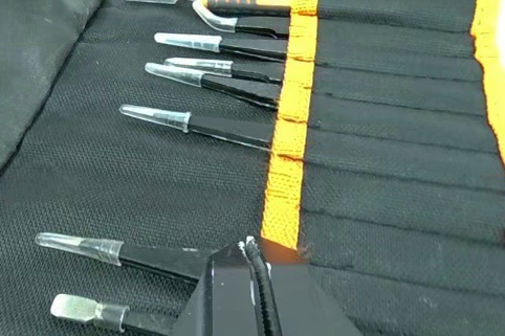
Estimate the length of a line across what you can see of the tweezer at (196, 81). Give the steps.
Physical span ≈ 5.0 cm
Endpoints: (146, 71), (278, 97)
Apparent span = sqrt((278 - 146)^2 + (97 - 71)^2) = 135 px
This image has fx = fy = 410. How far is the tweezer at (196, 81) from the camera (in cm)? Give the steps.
Distance = focal length * physical span / apparent span = 410 * 5.0 / 135 = 15.2 cm
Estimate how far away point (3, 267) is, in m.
0.111
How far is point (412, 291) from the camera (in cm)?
10.2
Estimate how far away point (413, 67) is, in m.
0.146
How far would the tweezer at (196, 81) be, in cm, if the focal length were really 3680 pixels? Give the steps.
Distance = focal length * physical span / apparent span = 3680 * 5.0 / 135 = 136.3 cm
